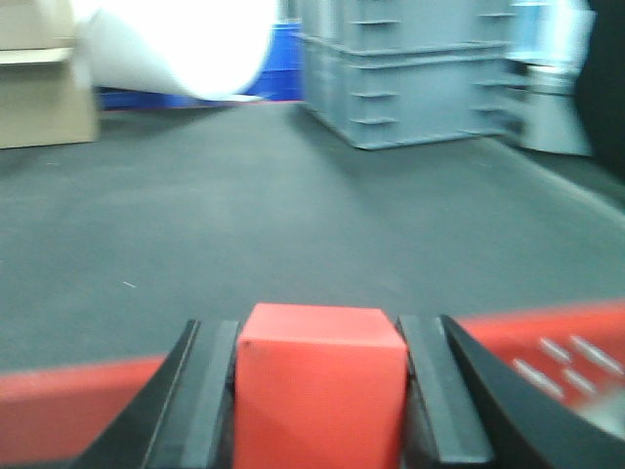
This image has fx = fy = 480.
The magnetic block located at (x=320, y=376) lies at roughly 0.092 metres from the camera.
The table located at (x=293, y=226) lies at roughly 0.848 metres from the camera.
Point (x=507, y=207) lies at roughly 0.894 metres from the camera.
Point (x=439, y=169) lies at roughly 1.076 metres from the camera.
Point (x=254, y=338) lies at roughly 0.092 metres from the camera.
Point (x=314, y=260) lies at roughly 0.741 metres from the camera.
